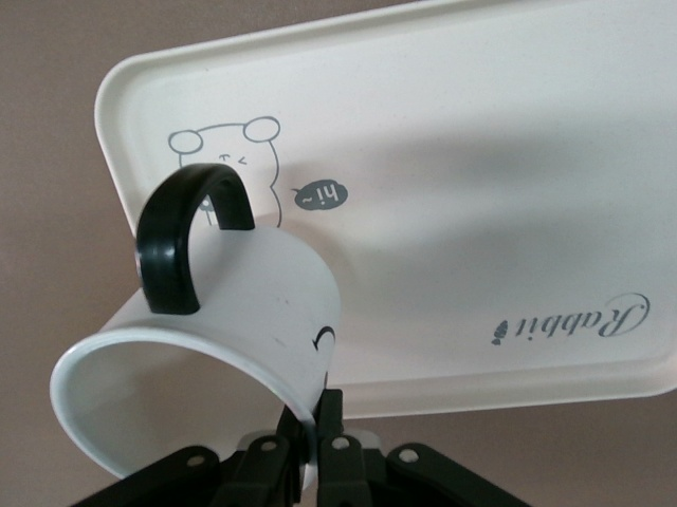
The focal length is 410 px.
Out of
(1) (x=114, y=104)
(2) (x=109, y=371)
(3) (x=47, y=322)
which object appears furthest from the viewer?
(3) (x=47, y=322)

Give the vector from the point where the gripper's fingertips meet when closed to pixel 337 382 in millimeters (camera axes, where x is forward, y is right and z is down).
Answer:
(96, 8, 17)

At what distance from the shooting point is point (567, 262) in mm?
219

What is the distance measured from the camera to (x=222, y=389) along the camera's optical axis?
0.194m

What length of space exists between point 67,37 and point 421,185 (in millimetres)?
188

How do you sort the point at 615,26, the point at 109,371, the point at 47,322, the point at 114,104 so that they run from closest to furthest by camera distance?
the point at 109,371
the point at 615,26
the point at 114,104
the point at 47,322

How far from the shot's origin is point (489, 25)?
181 mm

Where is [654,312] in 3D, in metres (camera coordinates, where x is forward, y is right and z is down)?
(0.226, 0.174, 0.030)

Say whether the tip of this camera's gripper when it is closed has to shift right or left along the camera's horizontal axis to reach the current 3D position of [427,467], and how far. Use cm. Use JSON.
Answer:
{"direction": "right", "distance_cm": 3.2}

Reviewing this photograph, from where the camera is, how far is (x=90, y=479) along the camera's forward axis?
0.313m

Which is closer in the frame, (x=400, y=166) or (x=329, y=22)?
(x=329, y=22)

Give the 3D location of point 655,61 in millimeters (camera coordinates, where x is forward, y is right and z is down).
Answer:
(181, 139, -87)

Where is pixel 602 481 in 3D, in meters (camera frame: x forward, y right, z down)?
(0.276, 0.177, 0.152)

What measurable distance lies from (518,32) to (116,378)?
0.722ft

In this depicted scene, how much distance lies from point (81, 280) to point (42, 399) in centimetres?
10.8

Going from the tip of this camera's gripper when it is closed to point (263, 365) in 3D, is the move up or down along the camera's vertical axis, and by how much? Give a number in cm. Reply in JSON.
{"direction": "up", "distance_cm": 3.1}

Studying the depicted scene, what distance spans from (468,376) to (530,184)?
121mm

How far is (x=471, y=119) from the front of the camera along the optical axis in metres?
0.196

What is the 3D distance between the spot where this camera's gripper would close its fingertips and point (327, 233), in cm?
9.6

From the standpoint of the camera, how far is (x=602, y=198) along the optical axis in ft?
0.672

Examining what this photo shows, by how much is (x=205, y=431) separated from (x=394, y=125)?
16.6 centimetres

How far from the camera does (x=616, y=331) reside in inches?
9.15

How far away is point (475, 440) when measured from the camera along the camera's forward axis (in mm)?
271

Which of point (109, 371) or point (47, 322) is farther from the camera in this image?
point (47, 322)

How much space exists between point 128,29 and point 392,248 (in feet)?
0.556

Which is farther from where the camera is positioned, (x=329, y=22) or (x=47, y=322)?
(x=47, y=322)

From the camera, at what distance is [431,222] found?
0.216 meters
